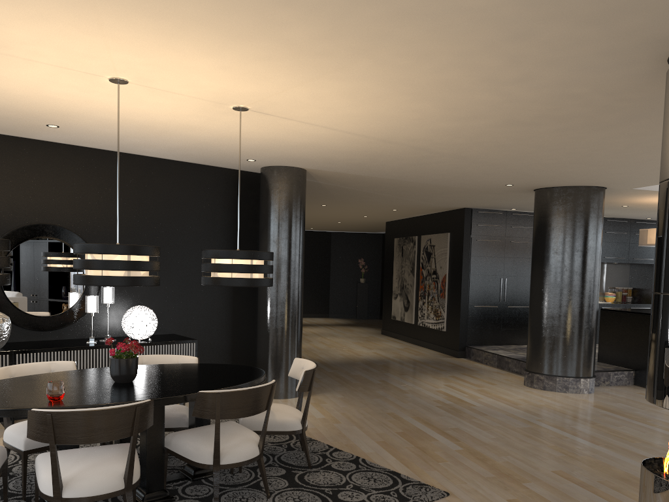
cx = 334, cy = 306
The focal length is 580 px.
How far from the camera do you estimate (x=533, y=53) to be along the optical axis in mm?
3070

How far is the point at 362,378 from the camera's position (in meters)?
8.29

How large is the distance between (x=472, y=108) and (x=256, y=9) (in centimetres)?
201

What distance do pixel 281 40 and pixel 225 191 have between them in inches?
161

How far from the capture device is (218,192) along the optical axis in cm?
687

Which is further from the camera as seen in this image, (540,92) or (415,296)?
(415,296)

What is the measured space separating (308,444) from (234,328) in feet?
8.15

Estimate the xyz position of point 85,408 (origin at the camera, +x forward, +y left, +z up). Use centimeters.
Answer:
(299, 129, -53)

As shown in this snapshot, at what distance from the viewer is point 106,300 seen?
585 cm

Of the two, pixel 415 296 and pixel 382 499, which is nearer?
pixel 382 499

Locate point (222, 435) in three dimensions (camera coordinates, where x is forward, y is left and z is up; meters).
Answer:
(3.83, 0.74, -0.86)

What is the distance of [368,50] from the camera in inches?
121

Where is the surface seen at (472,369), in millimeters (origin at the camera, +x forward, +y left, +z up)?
(9355, -2231, -1027)

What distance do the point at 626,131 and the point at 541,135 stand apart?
2.13ft

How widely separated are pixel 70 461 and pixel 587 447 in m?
4.34

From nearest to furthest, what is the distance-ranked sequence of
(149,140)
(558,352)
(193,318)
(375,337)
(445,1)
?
(445,1), (149,140), (193,318), (558,352), (375,337)

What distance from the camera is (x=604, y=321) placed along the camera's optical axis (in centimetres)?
897

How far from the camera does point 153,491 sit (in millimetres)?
3739

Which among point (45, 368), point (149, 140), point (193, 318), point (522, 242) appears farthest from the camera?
point (522, 242)

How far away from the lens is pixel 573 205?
7.56 meters

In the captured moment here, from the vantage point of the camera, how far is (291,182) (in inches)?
264

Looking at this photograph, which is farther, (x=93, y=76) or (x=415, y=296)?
(x=415, y=296)

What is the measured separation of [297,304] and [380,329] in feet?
28.4
